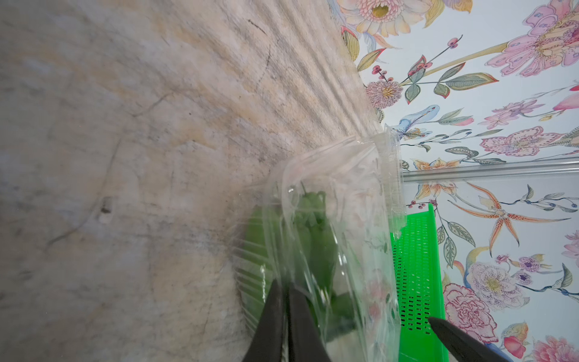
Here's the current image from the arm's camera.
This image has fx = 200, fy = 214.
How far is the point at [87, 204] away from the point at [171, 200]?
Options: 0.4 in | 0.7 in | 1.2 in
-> 1.2 in
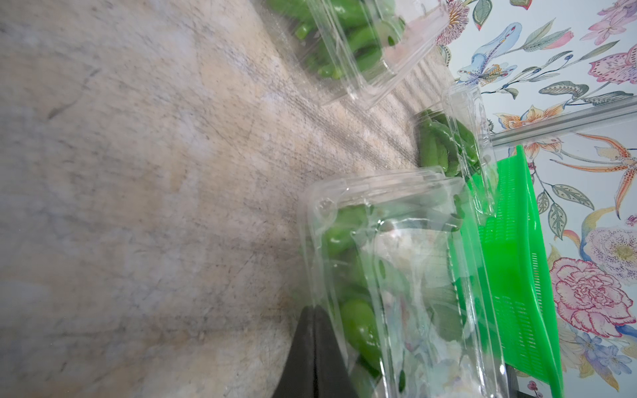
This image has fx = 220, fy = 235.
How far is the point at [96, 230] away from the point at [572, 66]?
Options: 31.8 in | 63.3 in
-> 31.8 in
